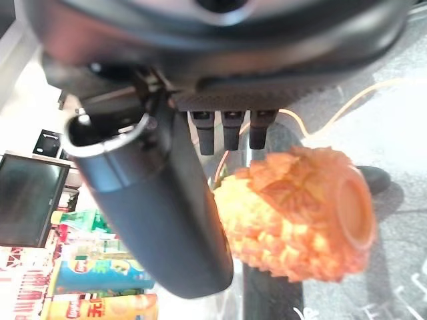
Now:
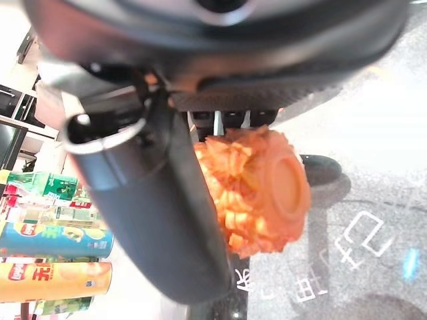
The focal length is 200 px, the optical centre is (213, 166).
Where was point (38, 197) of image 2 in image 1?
[87, 233]
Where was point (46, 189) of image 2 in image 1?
[93, 225]
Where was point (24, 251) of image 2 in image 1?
[78, 288]
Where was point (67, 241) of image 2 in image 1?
[116, 275]
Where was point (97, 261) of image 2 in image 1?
[143, 292]
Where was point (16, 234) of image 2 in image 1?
[70, 272]
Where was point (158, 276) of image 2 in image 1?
on the gripper
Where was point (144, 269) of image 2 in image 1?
on the gripper
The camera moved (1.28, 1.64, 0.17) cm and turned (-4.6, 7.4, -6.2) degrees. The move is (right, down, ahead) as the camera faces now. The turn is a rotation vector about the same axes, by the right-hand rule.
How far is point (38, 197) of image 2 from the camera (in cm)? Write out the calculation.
Same point in image 1: (87, 233)
Lens distortion: small
Corrected for the turn = (87, 233) rotated by (4.6, -7.4, 6.2) degrees = (44, 205)
Parallax in y = 205 − 197 = 8 px, too small to triangulate
Depth ≈ 40.7 cm
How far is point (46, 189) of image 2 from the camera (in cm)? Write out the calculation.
Same point in image 1: (93, 225)
Lens distortion: small
Corrected for the turn = (93, 225) rotated by (4.6, -7.4, 6.2) degrees = (52, 197)
Parallax in y = 197 − 189 = 8 px, too small to triangulate
Depth ≈ 41.3 cm
